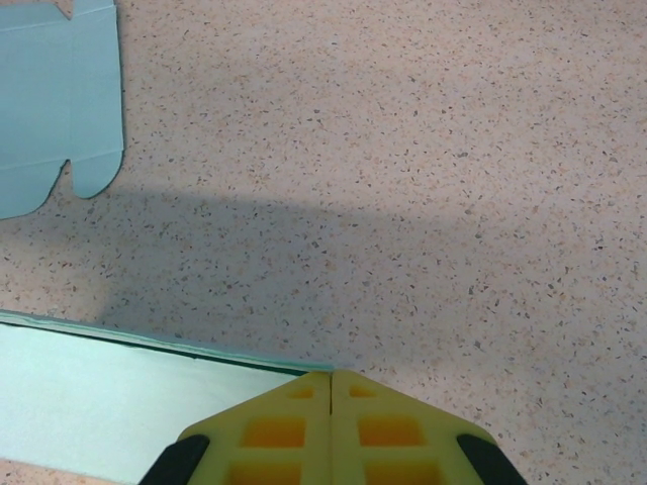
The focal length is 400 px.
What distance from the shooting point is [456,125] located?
0.923 feet

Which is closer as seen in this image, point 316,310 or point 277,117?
point 316,310

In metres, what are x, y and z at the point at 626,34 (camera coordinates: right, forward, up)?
(0.238, 0.309, 0.167)

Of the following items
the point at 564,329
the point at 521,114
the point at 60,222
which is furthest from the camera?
the point at 521,114

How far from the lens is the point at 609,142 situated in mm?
272

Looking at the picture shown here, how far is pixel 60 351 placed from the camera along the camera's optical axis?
124mm

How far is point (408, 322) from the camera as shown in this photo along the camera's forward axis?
0.754ft

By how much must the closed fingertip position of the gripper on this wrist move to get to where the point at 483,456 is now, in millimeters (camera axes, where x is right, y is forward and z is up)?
(22, -35, 4)

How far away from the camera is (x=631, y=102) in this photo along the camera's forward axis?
28.5cm

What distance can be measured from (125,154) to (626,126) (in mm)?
356

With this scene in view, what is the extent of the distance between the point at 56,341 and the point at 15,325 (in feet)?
0.052

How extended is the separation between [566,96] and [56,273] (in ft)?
1.224

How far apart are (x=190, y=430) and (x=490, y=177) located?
0.826 ft

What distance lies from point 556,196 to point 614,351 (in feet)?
0.327

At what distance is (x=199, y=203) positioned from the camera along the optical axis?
0.264 metres

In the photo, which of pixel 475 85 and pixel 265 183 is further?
pixel 475 85

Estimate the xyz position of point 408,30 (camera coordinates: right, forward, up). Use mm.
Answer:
(68, 318, 175)

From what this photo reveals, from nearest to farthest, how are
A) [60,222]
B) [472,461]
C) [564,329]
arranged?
1. [472,461]
2. [564,329]
3. [60,222]

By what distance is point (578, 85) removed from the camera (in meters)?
0.292

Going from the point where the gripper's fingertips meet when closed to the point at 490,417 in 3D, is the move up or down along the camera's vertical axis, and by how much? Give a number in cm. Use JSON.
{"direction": "down", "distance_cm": 5.7}

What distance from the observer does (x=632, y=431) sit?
20.4 centimetres

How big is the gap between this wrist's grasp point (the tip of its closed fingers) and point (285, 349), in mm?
138

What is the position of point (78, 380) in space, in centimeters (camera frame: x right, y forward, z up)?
(-7.7, 12.2, -4.2)

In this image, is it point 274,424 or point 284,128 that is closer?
point 274,424

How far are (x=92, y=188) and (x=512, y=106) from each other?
0.993 feet

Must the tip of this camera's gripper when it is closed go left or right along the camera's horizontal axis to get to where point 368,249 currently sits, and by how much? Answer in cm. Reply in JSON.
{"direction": "right", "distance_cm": 2.6}

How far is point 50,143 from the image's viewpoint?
28.4 centimetres
